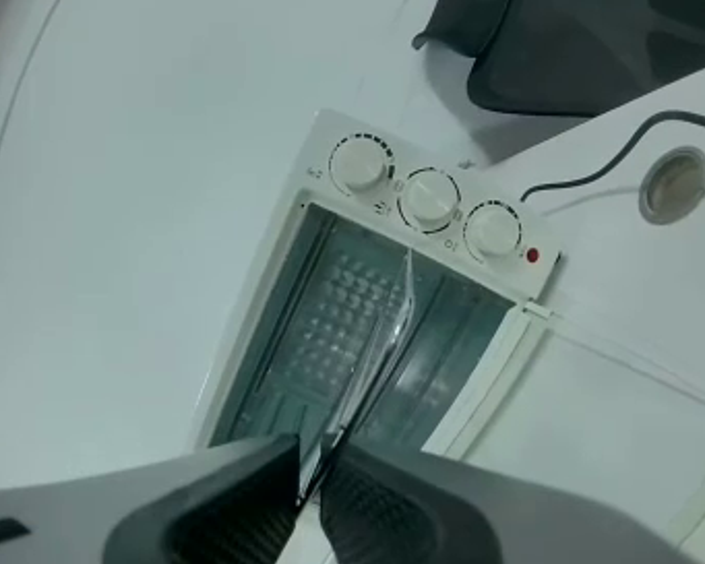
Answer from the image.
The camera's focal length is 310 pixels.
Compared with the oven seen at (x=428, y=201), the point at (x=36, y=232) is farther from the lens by 41 centimetres.
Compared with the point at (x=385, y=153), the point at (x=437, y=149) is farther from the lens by 39 centimetres.
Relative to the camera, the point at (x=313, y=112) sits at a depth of 62 centimetres.
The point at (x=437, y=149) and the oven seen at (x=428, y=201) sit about 47 centimetres from each other.
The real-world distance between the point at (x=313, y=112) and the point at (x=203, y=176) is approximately 29 centimetres.
